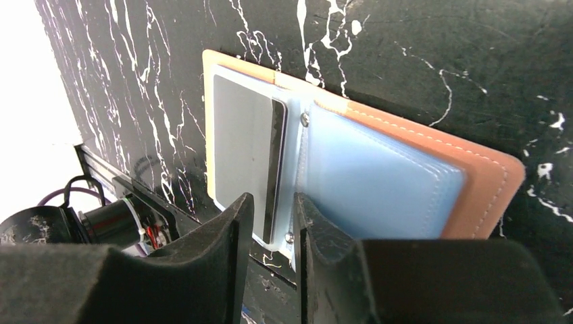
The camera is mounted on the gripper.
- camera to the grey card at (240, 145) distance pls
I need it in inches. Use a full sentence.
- The grey card at (240, 145) has a depth from the camera of 6.3 inches.
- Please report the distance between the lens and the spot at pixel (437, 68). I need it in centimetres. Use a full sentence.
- The spot at pixel (437, 68) lies at roughly 9.0 centimetres from the camera.
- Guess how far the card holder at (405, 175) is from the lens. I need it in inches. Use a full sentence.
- The z-distance from the camera to the card holder at (405, 175) is 3.9 inches.
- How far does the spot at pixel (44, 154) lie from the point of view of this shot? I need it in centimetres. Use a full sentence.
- The range from the camera to the spot at pixel (44, 154) is 55.0 centimetres.
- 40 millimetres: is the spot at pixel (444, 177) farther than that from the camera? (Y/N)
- Y
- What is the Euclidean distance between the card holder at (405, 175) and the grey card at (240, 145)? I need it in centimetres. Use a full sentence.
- As the crow flies, the card holder at (405, 175) to the grey card at (240, 145) is 9.1 centimetres.
